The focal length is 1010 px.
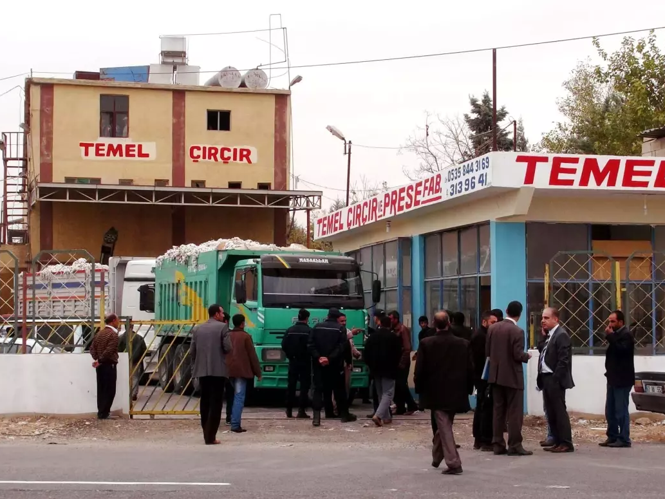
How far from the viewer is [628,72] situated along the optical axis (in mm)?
35490

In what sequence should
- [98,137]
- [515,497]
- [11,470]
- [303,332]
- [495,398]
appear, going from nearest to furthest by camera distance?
1. [515,497]
2. [11,470]
3. [495,398]
4. [303,332]
5. [98,137]

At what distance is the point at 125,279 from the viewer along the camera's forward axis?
27.6 metres

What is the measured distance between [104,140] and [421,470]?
32.9 m

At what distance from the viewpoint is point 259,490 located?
901 centimetres

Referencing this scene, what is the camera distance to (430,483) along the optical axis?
9757 millimetres

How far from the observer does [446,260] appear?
20630 millimetres

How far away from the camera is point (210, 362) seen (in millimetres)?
13135

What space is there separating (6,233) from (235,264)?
27.2 meters

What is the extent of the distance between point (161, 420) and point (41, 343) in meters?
2.41

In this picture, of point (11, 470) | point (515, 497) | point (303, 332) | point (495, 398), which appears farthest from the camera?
point (303, 332)

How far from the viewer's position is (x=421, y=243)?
21794 mm

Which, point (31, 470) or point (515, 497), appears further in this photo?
point (31, 470)

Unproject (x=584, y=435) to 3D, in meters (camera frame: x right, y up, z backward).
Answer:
(3.73, -2.75, -14.82)

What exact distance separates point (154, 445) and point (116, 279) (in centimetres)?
1547

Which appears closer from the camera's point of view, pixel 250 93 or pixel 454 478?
pixel 454 478

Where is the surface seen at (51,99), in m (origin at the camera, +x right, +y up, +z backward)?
(-11.26, 6.00, -40.57)

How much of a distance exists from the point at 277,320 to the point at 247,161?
2509 cm

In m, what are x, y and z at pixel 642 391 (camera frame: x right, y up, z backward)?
(4.40, -2.02, -14.25)

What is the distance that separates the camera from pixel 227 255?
19.4 meters

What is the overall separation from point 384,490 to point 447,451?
1.38 metres

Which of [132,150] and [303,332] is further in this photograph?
[132,150]

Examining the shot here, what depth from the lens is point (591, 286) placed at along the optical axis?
17.8 meters
